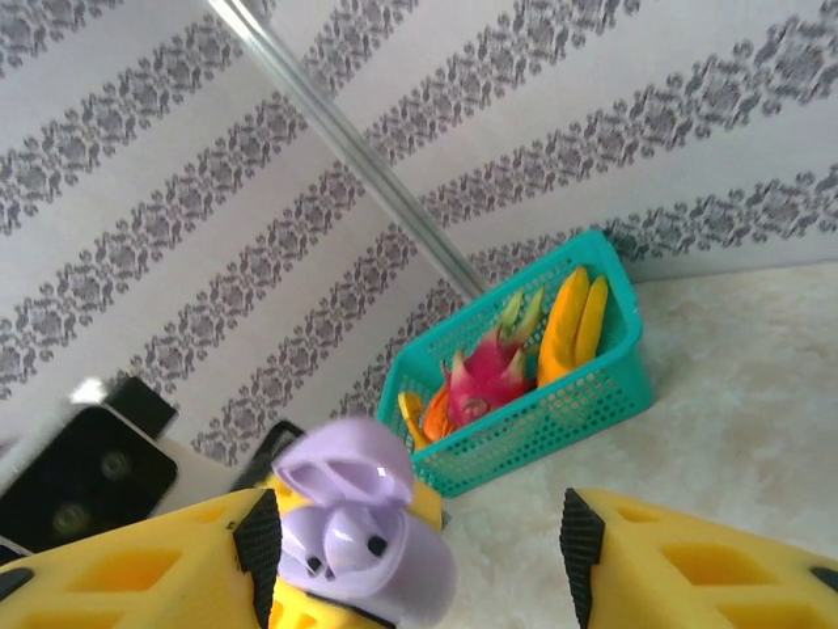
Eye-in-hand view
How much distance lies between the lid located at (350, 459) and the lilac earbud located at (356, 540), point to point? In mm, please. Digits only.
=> 30
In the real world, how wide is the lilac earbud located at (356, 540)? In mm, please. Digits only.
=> 16
